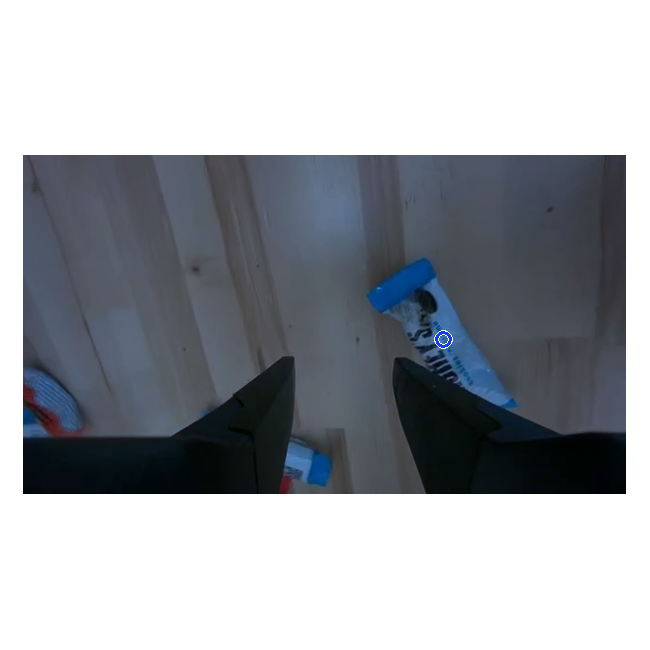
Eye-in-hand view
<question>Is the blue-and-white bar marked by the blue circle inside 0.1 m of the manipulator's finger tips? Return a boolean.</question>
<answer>true</answer>
